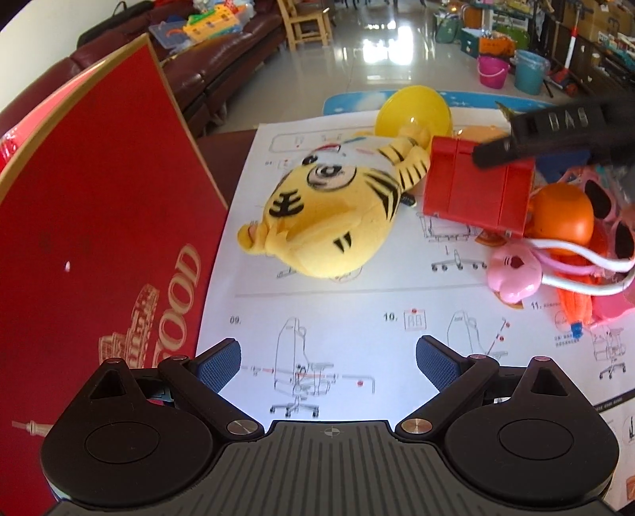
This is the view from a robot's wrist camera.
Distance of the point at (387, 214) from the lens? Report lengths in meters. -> 0.212 m or so.
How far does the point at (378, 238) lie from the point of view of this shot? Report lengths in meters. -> The depth is 0.216 m.
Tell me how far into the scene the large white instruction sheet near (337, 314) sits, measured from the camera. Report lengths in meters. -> Maybe 0.244 m.
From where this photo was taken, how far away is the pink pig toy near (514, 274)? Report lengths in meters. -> I'd say 0.213 m.
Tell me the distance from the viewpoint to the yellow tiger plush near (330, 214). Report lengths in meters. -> It's roughly 0.192 m from the lens.
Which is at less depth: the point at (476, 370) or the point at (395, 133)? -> I'd say the point at (476, 370).
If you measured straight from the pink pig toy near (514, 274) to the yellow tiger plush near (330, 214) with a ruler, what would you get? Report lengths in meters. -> About 0.159 m.
